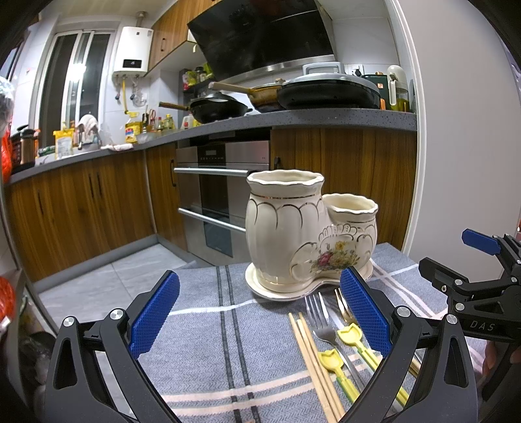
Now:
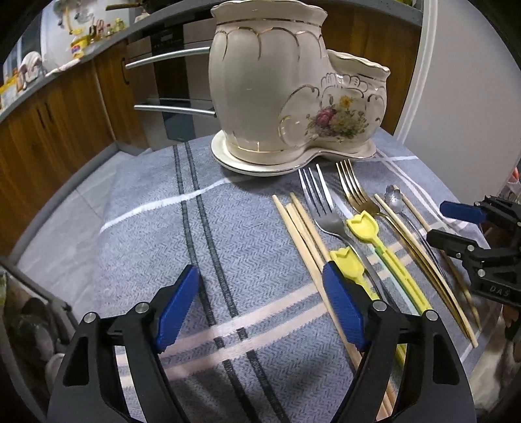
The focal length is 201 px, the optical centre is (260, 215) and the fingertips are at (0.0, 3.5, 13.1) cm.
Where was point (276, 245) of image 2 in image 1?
[283, 346]
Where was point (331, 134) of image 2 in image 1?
[331, 268]
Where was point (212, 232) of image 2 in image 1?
[240, 334]
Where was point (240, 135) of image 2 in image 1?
[265, 271]
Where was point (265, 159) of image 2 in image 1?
[282, 289]
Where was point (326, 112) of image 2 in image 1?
[325, 255]
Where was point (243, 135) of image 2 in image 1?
[266, 271]
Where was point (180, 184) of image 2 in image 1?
[220, 299]
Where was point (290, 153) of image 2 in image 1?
[300, 285]
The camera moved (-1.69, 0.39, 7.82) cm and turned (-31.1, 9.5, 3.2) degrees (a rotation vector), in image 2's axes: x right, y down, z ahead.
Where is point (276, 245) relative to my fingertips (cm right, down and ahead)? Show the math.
Match in image 1: (283, 346)
Lens distortion: too large to triangulate
Depth ≈ 14.0 cm
Right of the camera = (x - centre x) * depth / focal length = (276 - 260) * 14.0 / 201 = 1.1 cm
Down from the camera = (y - centre y) * depth / focal length = (245 - 215) * 14.0 / 201 = 2.1 cm
From the fingertips = (right, down, depth) - fingertips = (1.1, 2.1, 14.0) - (0.0, 3.5, 13.1) = (1.1, -1.4, 0.9) cm
Between the fingers? maybe
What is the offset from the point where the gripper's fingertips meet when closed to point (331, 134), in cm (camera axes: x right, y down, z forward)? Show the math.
Match in image 1: (331, 268)
Lens distortion: large, but it mostly cancels out here
Corrected for the turn = (331, 268) rotated by (31.1, -9.5, -3.2) degrees = (295, 153)
Disparity in x = 295 - 331 = -36 px
Pixels from centre = 295 - 260 = 35 px
Depth = (focal length * move right - pixels from centre * move ahead) / disparity = (201 * (-1.69) - 35 * 7.82) / (-36) = (-339.69 - 273.7) / (-36) = -613.39 / (-36) = 17.0 cm
Right of the camera ≈ 6.7 cm
Down from the camera ≈ -7.7 cm
From the fingertips = (right, down, depth) - fingertips = (6.7, -7.7, 17.0) - (0.0, 3.5, 13.1) = (6.7, -11.2, 3.9) cm
Between the fingers? no
